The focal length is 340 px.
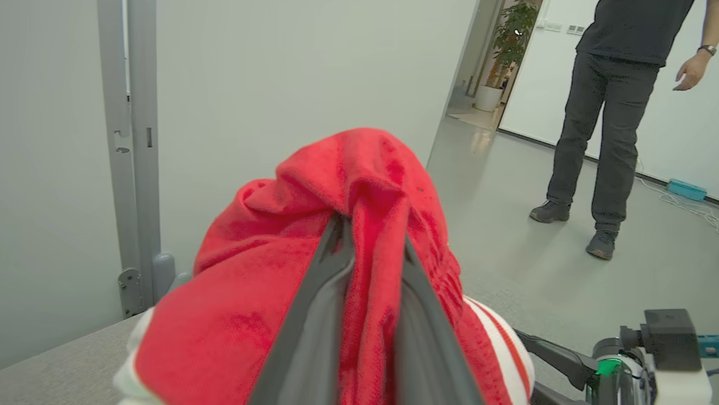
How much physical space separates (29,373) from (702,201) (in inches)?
136.13

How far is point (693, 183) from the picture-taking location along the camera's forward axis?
237.9 centimetres

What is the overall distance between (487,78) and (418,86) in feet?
9.952

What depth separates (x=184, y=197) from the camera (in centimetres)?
65.4

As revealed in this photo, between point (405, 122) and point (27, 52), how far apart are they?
916 mm

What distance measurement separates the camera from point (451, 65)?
113.1cm

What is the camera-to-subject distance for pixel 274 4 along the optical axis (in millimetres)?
614

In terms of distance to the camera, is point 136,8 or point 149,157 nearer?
point 136,8

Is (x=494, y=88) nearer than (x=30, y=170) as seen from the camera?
No

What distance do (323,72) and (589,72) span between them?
127.9 cm

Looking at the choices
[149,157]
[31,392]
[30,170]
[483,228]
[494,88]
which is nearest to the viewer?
[31,392]

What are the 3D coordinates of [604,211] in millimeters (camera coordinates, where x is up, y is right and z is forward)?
(-38, 1054, 1458)

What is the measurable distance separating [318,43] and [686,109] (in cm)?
289.6

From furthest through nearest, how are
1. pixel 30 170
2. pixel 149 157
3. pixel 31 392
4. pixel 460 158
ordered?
pixel 460 158 > pixel 149 157 > pixel 30 170 > pixel 31 392

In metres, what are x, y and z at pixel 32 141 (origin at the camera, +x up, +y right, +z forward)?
(0.084, -0.450, 0.430)

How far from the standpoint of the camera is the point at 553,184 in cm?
163.4

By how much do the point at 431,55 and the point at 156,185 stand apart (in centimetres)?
85.0

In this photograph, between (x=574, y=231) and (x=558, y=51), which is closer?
(x=574, y=231)

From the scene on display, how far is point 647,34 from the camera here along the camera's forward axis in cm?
125.7

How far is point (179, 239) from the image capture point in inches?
27.06

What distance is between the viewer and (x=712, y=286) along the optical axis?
55.30 inches

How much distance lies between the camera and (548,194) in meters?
1.674

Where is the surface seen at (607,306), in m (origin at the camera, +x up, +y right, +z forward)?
(-0.355, 0.845, 1.155)
